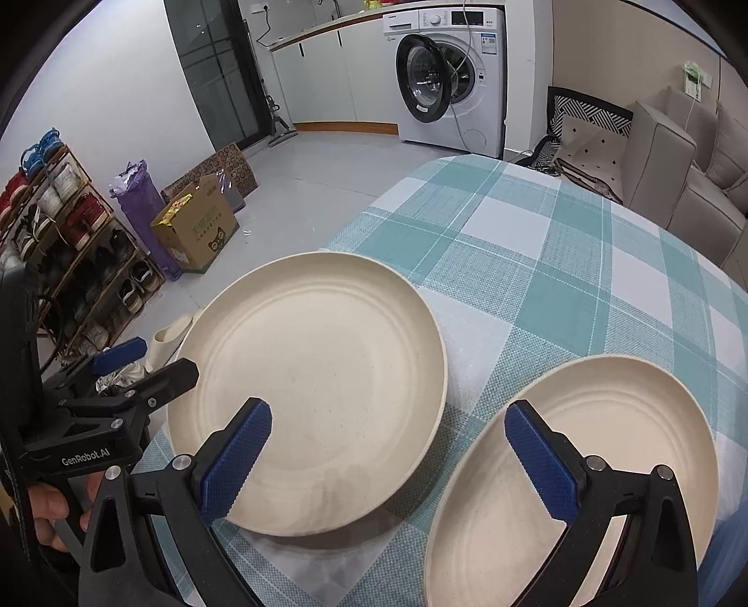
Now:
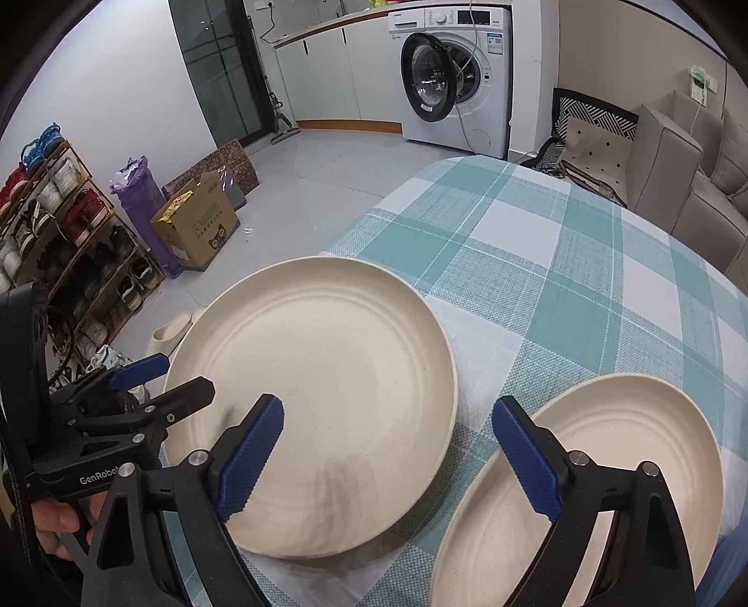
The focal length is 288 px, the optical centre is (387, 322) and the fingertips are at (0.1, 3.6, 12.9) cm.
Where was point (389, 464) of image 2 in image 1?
[382, 445]
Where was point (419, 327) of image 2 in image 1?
[412, 316]
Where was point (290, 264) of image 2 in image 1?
[288, 260]
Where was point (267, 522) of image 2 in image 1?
[266, 503]
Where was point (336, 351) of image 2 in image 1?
[332, 341]
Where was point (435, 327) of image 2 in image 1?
[428, 316]
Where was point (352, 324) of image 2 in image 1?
[348, 315]
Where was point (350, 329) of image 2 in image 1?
[347, 320]
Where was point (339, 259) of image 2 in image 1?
[335, 254]
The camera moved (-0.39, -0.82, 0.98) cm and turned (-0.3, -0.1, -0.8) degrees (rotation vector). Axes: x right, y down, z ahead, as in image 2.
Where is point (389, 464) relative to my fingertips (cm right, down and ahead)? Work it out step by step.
Match in image 1: (382, 445)
Lens distortion: too large to triangulate
Depth ≈ 13.7 cm
Right of the camera ≈ 0.1 cm
Down from the camera ≈ 7.5 cm
Offset = (right, down, depth) − fingertips = (0.1, 7.5, 13.7) − (0.1, 3.6, 12.9) = (0.0, 3.9, 0.8) cm
Is that point where the fingertips would close? no
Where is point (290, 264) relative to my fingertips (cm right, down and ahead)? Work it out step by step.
Match in image 1: (288, 260)
Lens distortion: small
Without the rotation = (288, 260) rotated by (0.3, 0.1, 0.8) degrees = (289, 257)
Parallax in y = 257 − 264 = -7 px, too small to triangulate
Depth ≈ 20.5 cm
Right of the camera ≈ -7.3 cm
Down from the camera ≈ -4.4 cm
Offset = (right, down, depth) − fingertips = (-7.3, -4.4, 20.5) − (0.1, 3.6, 12.9) = (-7.4, -8.0, 7.6) cm
Is that point where the fingertips would close? no
